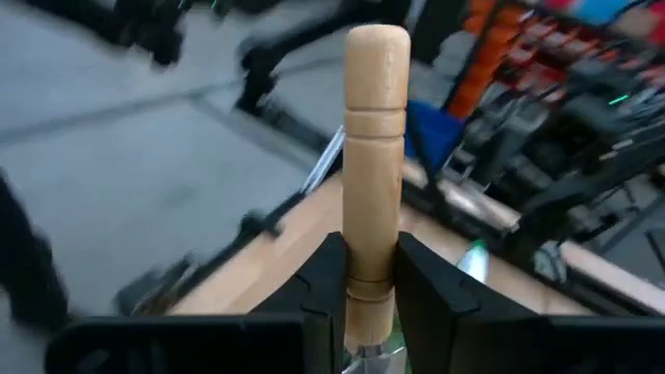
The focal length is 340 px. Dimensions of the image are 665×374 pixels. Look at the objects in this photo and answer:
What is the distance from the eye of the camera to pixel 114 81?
2.38m

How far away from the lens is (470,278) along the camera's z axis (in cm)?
7.1

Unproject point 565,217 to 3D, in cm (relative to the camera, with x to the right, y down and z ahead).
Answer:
(25.5, 2.9, 36.8)

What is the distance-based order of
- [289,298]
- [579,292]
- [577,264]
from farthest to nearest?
1. [577,264]
2. [579,292]
3. [289,298]

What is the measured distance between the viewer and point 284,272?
17.71 inches

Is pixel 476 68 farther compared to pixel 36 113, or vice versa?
pixel 476 68

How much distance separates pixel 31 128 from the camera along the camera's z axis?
1.77 m

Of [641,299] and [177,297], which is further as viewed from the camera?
[641,299]

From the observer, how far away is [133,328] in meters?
0.03

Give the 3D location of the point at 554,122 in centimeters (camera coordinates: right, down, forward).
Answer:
(23.4, -7.4, 35.5)

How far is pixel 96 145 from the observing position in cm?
180.4

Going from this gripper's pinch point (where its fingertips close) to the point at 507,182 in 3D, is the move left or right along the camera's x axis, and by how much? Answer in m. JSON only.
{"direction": "right", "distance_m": 0.189}

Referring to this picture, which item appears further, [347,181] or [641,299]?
[641,299]

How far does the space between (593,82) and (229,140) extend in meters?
2.09

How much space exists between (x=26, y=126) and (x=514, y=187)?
7.635ft

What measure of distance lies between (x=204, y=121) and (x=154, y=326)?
8.106ft

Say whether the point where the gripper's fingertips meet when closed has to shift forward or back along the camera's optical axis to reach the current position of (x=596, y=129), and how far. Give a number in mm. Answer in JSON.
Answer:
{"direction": "forward", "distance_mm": 226}

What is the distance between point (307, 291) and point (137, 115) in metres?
2.47

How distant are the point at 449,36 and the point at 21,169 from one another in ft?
9.14

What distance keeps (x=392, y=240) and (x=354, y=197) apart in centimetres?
1.7

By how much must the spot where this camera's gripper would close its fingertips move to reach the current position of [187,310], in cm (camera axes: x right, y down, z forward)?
(-17.6, 11.5, 26.6)

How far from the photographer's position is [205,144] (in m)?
2.08

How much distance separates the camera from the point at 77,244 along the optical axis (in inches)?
52.33

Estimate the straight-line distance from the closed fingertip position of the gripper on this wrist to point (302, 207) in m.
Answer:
0.46

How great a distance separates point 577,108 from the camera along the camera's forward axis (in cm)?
34.7

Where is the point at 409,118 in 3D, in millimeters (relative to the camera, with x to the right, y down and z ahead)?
(128, -123, 571)

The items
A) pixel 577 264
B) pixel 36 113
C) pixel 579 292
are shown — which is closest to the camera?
pixel 579 292
